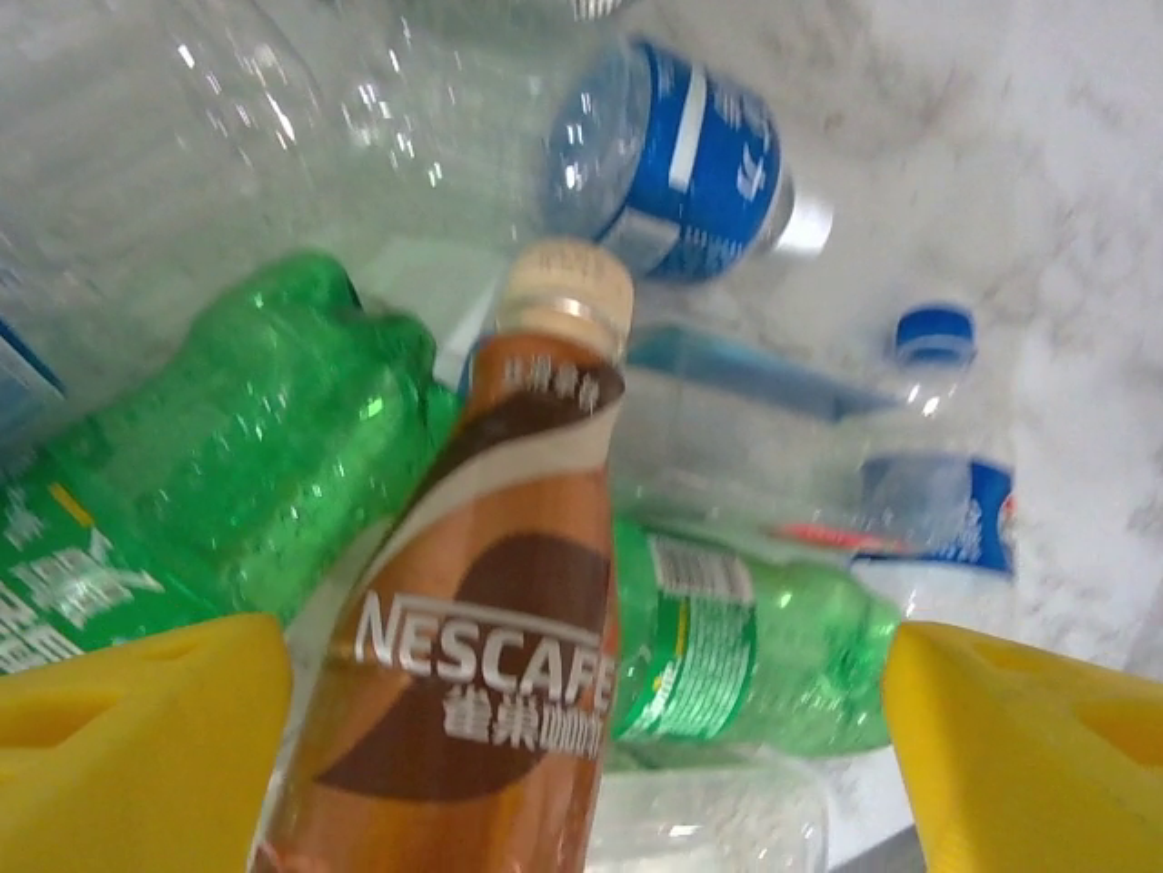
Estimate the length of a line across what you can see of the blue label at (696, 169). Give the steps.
Actual size ≈ 5.5 cm
Edges: (673, 280), (715, 79)
Apparent size = √((715 − 673)² + (280 − 79)²) = 205 px
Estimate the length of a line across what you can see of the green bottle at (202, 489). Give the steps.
Actual size ≈ 5.2 cm
Edges: (124, 395), (299, 604)
Apparent size = √((299 − 124)² + (604 − 395)²) = 273 px
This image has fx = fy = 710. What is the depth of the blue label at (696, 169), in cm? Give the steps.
Distance = focal length × actual size / apparent size = 710 × 5.5 / 205 = 19.0 cm
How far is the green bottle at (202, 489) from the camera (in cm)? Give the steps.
Distance = focal length × actual size / apparent size = 710 × 5.2 / 273 = 13.5 cm
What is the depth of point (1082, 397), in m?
0.407
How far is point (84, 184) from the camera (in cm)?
17.0
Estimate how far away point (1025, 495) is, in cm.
37.0
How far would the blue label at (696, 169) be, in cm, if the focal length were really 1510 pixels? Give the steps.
Distance = focal length × actual size / apparent size = 1510 × 5.5 / 205 = 40.5 cm
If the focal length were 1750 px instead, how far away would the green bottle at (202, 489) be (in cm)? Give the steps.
Distance = focal length × actual size / apparent size = 1750 × 5.2 / 273 = 33.3 cm
